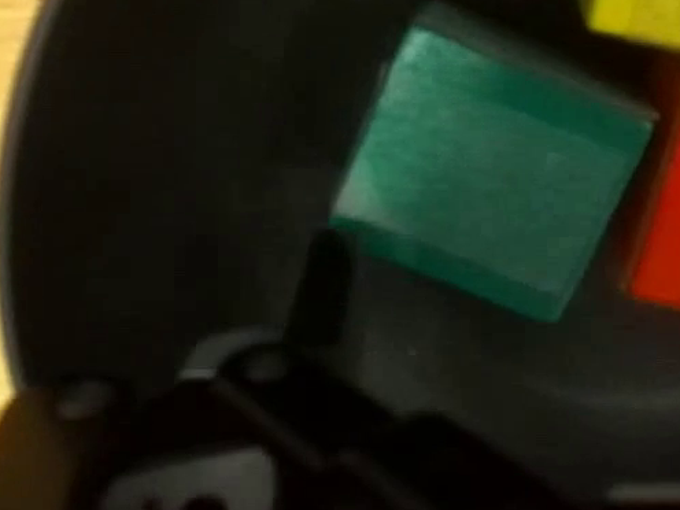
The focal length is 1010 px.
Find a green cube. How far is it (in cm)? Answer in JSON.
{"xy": [505, 140], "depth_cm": 15.1}
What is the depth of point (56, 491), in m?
0.092
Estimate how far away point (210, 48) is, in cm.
14.4
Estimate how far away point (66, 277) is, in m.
0.132
